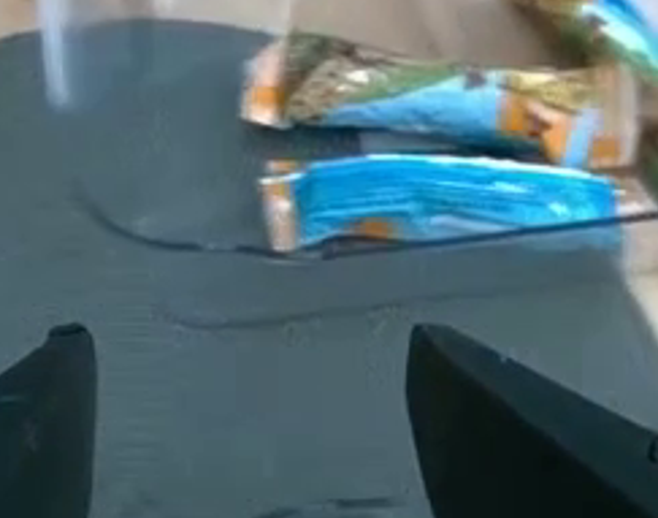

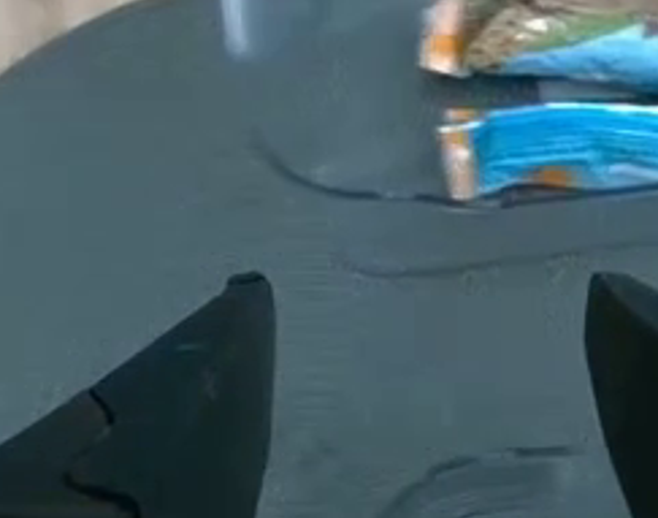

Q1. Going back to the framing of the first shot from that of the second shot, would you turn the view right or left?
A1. right

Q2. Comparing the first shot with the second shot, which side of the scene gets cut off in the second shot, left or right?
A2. right

